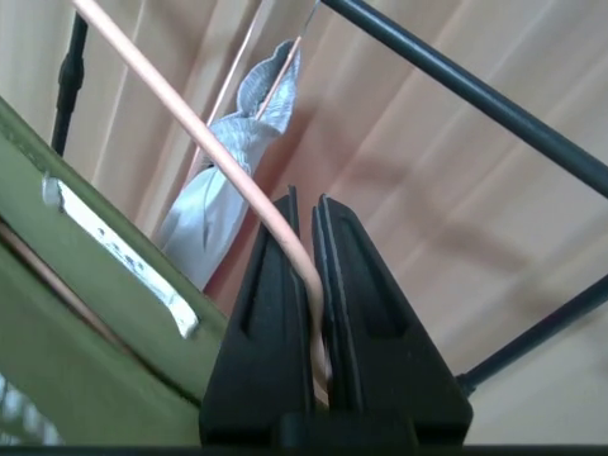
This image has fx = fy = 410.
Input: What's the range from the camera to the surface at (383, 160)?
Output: Approximately 0.675 metres
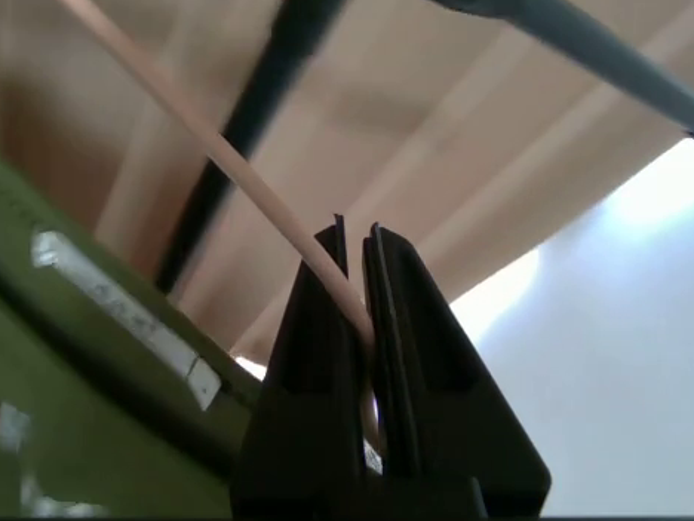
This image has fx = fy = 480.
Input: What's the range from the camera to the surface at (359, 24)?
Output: Approximately 0.477 metres
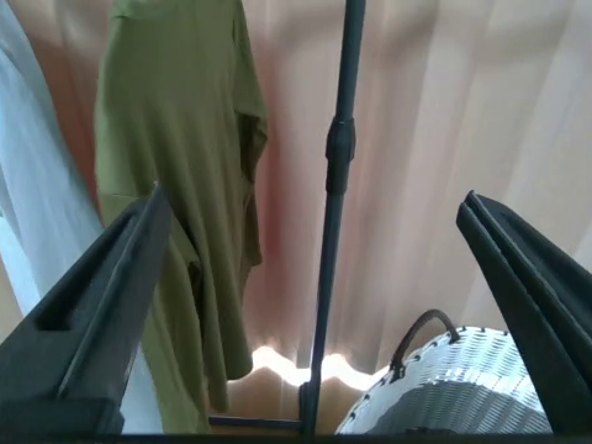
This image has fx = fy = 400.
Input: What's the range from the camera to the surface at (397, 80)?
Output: Approximately 0.660 metres
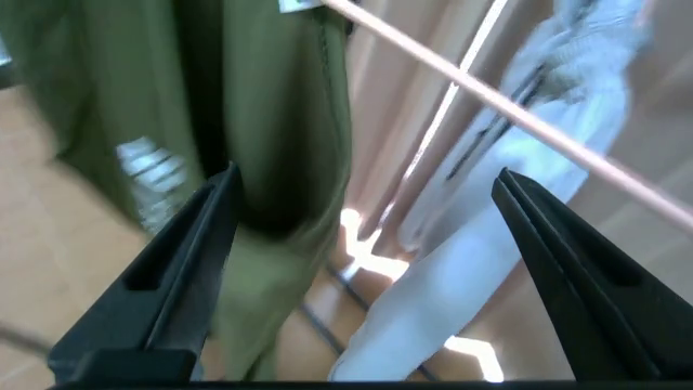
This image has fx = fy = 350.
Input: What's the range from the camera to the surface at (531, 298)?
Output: Approximately 0.850 metres
